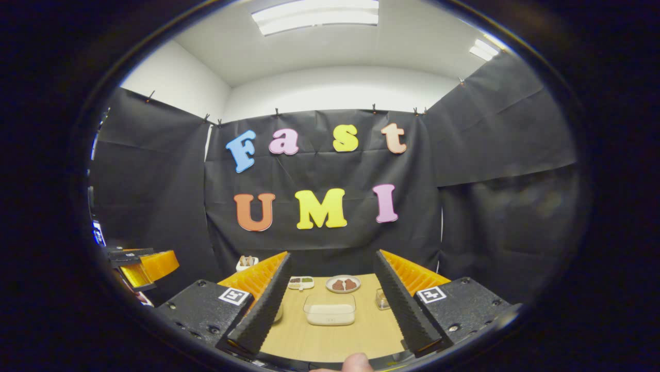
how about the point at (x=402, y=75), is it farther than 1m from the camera yes
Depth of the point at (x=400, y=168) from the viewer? approximately 1.25m
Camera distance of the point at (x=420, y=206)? approximately 1.18m
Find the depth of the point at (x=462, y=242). approximately 0.85m
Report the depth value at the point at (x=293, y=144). approximately 1.26m
